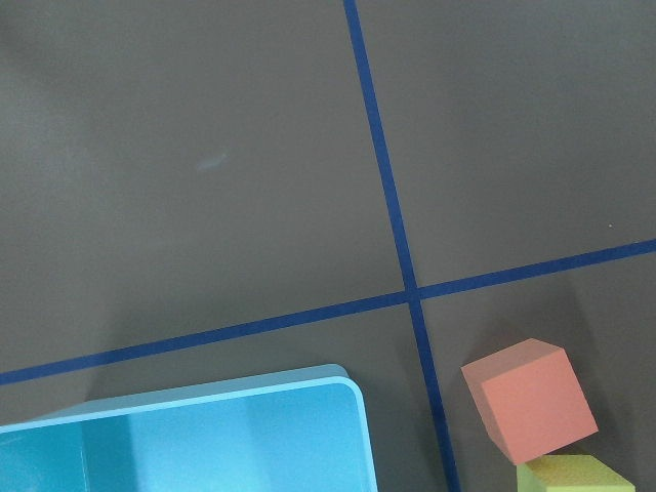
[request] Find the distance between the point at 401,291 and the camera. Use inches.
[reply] 15.5
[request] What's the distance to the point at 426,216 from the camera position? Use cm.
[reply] 39.7
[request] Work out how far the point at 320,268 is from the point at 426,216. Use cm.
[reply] 9.9
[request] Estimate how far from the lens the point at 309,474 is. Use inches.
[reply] 15.2
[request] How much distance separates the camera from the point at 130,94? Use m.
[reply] 0.411
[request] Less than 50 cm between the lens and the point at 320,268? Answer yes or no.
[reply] Yes.
